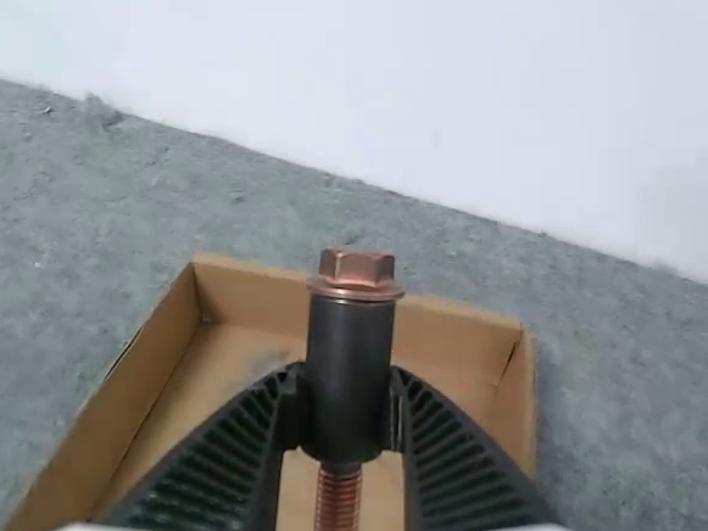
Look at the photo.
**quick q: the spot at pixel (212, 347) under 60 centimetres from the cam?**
yes

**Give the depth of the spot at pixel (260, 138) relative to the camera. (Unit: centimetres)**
Close to 36.9 centimetres.

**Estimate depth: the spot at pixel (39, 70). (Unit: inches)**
About 16.3 inches.

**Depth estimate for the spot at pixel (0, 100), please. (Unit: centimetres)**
The depth is 42.3 centimetres.

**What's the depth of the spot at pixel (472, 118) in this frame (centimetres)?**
It's roughly 29.5 centimetres from the lens.

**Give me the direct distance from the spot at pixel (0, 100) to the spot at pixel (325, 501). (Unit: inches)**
Around 17.1 inches.

